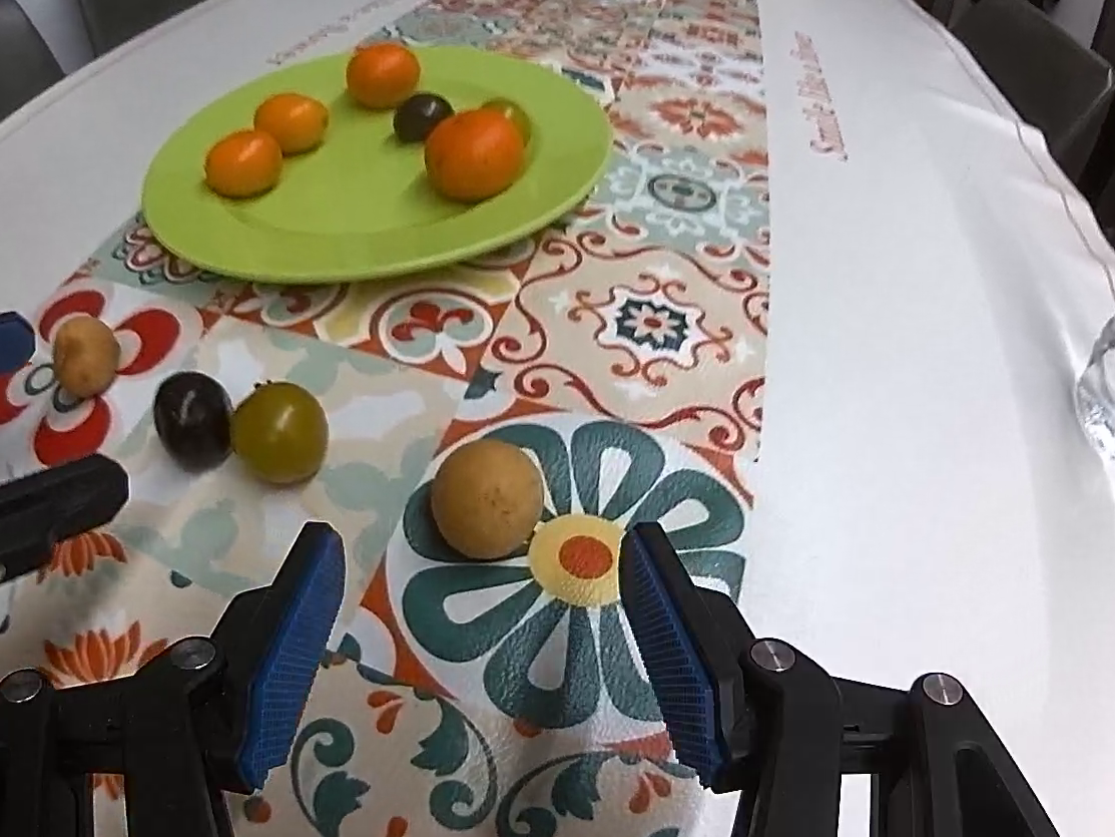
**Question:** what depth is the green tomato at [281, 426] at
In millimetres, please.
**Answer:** It's about 157 millimetres away.

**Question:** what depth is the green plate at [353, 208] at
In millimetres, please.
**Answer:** It's about 251 millimetres away.

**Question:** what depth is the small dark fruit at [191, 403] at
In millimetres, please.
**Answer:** It's about 161 millimetres away.

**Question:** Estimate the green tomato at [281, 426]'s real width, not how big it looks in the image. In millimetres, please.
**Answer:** That'd be about 28 millimetres.

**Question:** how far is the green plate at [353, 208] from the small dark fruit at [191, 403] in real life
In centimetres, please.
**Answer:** I'd say 12.1 centimetres.

